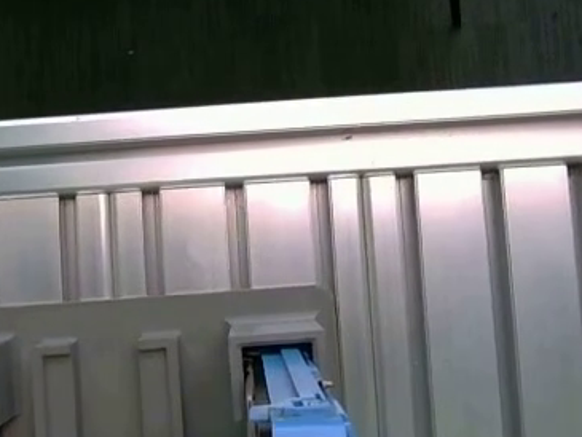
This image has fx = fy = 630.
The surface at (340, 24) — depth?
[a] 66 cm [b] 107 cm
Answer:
b
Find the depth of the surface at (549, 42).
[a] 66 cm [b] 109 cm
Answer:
b
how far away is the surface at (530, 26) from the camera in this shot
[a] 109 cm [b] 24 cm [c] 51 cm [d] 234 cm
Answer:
a
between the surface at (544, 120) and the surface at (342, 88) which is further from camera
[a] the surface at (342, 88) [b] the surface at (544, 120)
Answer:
a
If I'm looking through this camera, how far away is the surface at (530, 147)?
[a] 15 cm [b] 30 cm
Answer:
b
